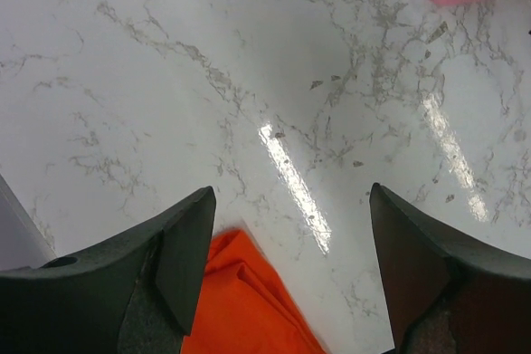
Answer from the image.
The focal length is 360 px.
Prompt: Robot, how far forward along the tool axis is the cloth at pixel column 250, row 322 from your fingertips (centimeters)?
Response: 1.5

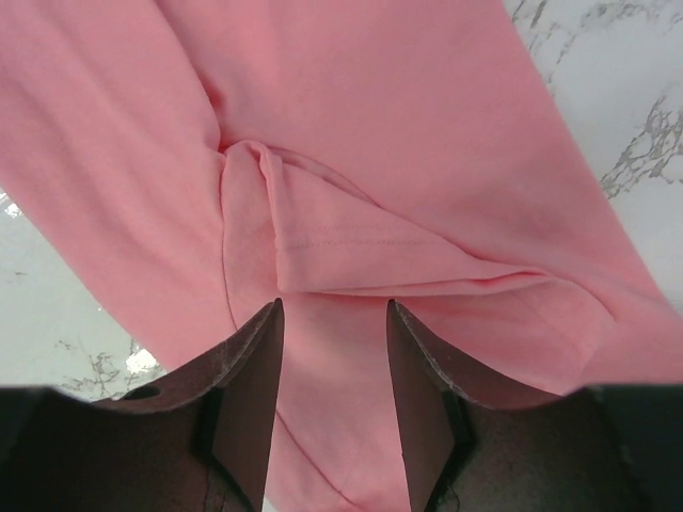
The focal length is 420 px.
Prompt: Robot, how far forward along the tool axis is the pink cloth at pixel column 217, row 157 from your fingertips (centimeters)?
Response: 5.8

